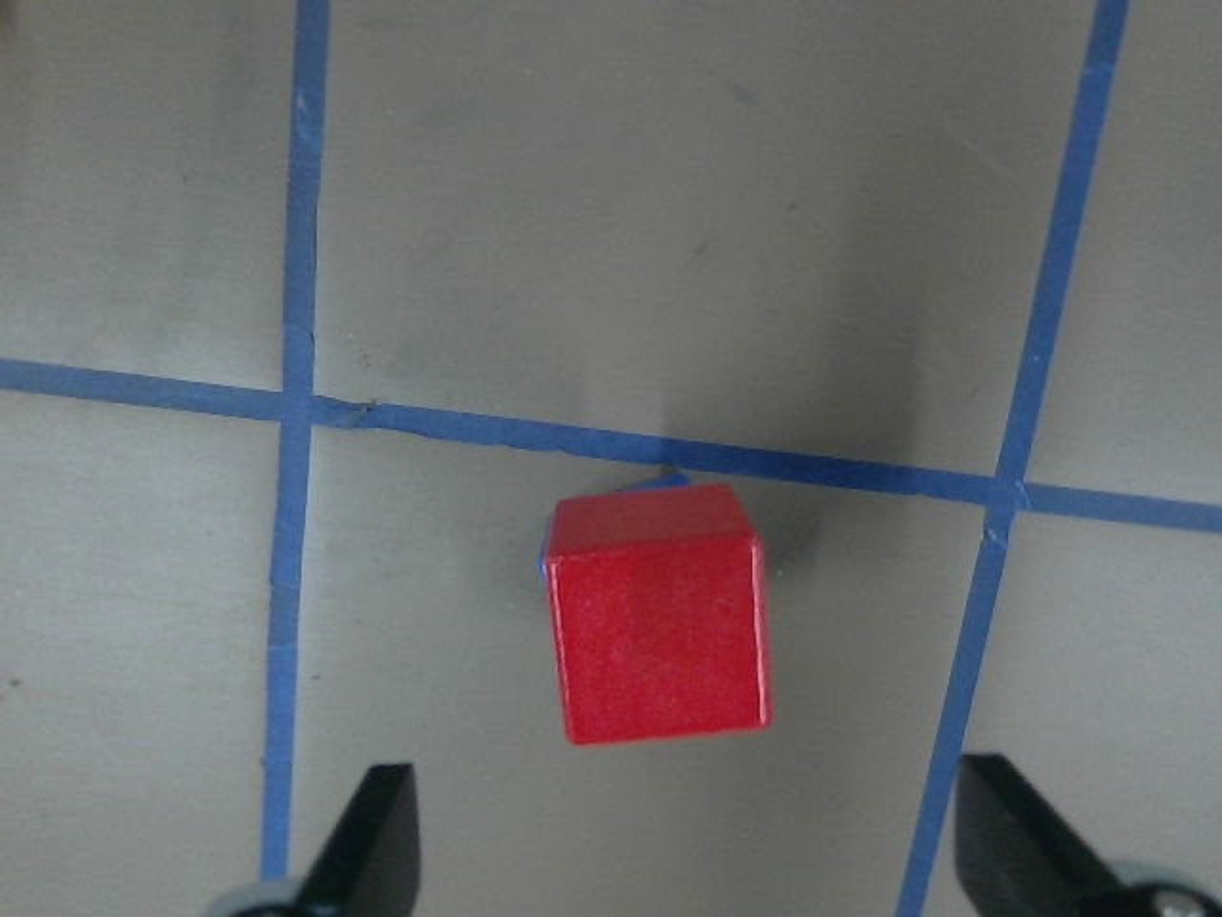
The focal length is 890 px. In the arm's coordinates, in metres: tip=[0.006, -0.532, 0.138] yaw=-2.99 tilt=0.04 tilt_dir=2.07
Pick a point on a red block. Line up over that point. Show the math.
Red block: pixel (655, 572)
Going straight down, the gripper lands at: (663, 674)
Offset right in the picture: about -0.001 m
Offset up in the picture: about 0.024 m
Picture right, in the arm's axes = (cos(yaw), sin(yaw)) = (cos(-2.99), sin(-2.99)) = (-0.989, -0.151)
Picture up, in the arm's axes = (-sin(yaw), cos(yaw)) = (0.151, -0.989)
Move = offset right * picture right + offset up * picture up = -0.001 * (-0.989, -0.151) + 0.024 * (0.151, -0.989) = (0.005, -0.024) m
New position = tip + move = (0.006, -0.532) + (0.005, -0.024) = (0.011, -0.556) m
Length of the move = sqrt(0.005^2 + (-0.024)^2) = 0.025 m
Lined up to begin with (within 0.02 m)? 0.025 >= 0.02, so no
